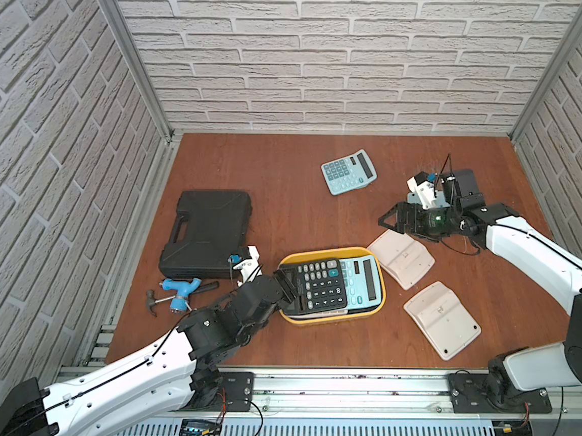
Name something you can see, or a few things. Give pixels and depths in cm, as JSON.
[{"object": "black tool case", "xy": [210, 226], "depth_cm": 94.5}]
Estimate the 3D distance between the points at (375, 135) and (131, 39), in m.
0.777
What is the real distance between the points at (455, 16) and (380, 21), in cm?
19.7
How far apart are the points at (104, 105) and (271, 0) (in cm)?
49.3
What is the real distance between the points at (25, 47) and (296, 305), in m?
0.725
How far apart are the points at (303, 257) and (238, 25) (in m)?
0.631
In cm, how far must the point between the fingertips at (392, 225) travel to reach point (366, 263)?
11.1
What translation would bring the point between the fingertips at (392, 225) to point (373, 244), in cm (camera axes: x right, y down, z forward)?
-3.0, 6.7, 10.5
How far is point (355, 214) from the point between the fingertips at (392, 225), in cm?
19.0
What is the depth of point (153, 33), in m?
0.993
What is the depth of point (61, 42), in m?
0.760
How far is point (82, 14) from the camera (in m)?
0.828
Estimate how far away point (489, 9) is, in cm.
94.1
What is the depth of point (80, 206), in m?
0.826
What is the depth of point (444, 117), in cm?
122.1
